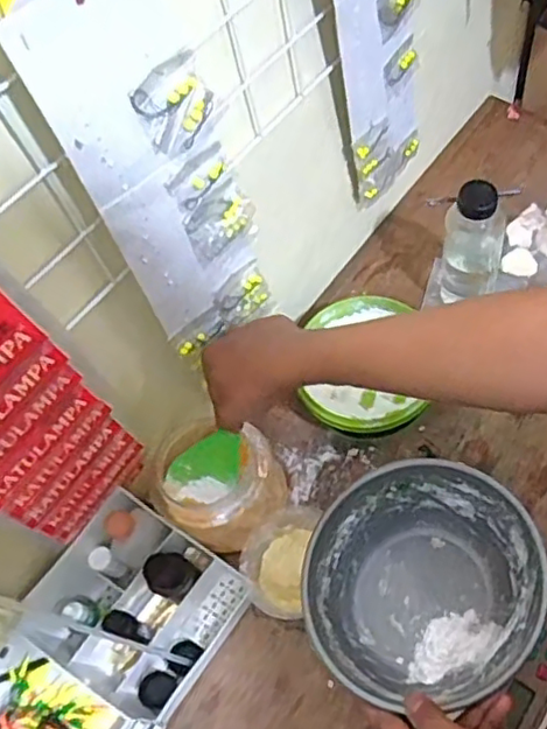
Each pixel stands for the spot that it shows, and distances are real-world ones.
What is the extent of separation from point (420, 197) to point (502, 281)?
0.550ft

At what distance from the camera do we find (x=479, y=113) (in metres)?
0.962

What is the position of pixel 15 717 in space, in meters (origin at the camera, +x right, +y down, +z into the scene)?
(-0.196, 0.287, 0.626)

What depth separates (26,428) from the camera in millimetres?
509

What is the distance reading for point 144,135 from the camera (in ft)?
1.539

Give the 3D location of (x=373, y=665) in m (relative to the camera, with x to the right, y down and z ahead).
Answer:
(0.094, 0.263, 0.604)

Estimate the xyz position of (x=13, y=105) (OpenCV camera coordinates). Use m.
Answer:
(-0.134, -0.143, 0.431)

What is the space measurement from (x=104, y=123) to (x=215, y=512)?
36.0 cm

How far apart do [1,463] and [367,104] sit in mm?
453

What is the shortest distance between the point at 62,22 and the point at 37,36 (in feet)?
0.050

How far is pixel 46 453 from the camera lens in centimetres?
54.0

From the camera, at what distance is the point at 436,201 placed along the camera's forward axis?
2.930 feet

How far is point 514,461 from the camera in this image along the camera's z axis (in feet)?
2.404

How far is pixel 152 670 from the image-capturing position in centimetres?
69.2

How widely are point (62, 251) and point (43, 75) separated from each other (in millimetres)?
138

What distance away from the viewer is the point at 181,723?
0.678 m

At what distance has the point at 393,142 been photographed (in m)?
0.762
